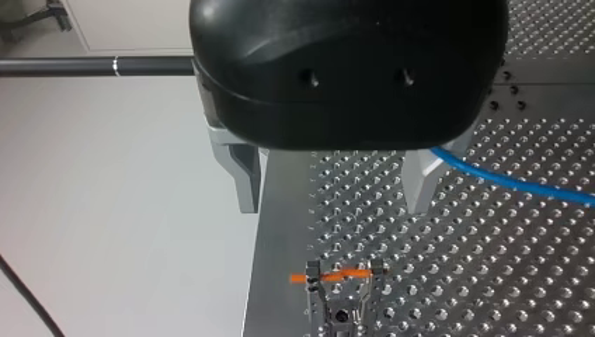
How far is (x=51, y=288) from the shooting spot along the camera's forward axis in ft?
3.60

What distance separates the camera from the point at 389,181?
1.392ft

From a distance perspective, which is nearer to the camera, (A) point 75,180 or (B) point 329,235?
(B) point 329,235

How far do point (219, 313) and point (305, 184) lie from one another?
2.270 feet

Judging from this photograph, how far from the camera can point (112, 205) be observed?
1.28 meters

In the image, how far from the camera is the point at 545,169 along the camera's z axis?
427 mm

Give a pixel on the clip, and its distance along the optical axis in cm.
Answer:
(340, 275), 17.7 cm

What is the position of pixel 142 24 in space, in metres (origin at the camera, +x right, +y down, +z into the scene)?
(-0.663, -0.651, 1.775)

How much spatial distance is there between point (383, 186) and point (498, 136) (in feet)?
0.48

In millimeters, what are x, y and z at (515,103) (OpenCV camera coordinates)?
(248, -91, 498)

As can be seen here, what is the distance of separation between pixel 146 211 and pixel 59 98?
2.551 ft

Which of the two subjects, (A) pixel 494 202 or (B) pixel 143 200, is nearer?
(A) pixel 494 202

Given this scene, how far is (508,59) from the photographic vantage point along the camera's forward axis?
55.8 centimetres

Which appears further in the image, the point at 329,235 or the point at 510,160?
the point at 510,160

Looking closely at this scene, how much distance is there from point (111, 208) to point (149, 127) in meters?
0.39

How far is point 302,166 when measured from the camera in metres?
0.45

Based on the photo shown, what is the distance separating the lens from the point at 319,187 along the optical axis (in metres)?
0.42

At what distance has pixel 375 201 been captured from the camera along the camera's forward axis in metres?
0.41
